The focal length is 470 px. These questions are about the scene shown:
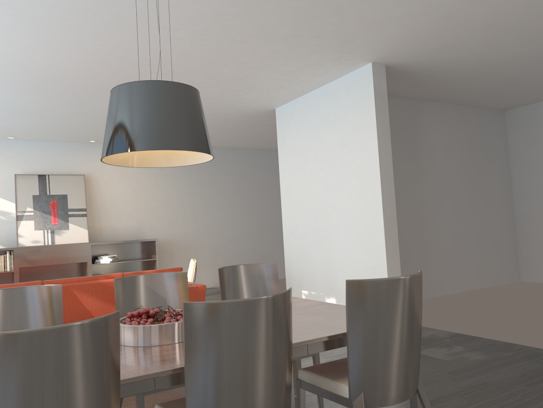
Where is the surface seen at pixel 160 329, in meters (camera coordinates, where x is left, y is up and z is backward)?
(0.51, -0.59, -2.16)

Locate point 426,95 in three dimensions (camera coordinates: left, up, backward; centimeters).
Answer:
(-241, 163, -733)

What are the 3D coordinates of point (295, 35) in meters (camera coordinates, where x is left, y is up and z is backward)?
(-0.24, 1.66, -4.75)

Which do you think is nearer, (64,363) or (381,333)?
(64,363)

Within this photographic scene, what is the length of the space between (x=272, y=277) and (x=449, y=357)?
1.87 metres

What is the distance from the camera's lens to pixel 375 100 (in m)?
5.66

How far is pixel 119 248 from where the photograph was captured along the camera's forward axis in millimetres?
9401

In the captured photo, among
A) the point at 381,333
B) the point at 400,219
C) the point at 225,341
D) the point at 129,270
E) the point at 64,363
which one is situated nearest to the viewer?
the point at 64,363

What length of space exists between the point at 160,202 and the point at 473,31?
708cm

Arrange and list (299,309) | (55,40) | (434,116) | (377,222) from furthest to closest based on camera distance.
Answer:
(434,116), (377,222), (55,40), (299,309)

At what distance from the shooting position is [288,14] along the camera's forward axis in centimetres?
428

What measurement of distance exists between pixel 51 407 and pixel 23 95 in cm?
577

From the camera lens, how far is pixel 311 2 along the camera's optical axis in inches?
160

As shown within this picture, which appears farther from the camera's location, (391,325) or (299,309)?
(299,309)

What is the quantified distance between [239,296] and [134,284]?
0.76 meters

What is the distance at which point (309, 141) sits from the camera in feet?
22.3

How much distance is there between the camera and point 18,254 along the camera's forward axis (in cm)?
803

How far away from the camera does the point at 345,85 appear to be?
240 inches

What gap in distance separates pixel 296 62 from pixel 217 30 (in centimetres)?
131

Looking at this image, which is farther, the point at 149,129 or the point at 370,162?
the point at 370,162

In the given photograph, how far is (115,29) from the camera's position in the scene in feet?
14.3

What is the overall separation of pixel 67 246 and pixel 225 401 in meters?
7.59

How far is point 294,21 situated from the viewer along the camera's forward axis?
174 inches
